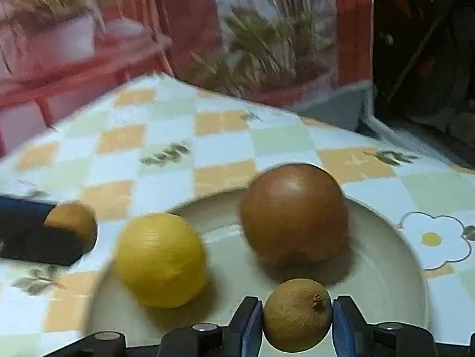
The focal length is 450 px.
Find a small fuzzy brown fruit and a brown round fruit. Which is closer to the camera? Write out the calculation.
Small fuzzy brown fruit: at (297, 315), depth ~ 12.8 cm
Brown round fruit: at (294, 219), depth ~ 24.4 cm
Comparison: 12.8 < 24.4
Closer: small fuzzy brown fruit
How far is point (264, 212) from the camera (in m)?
0.249
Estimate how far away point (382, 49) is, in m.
1.162
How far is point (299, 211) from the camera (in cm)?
24.4
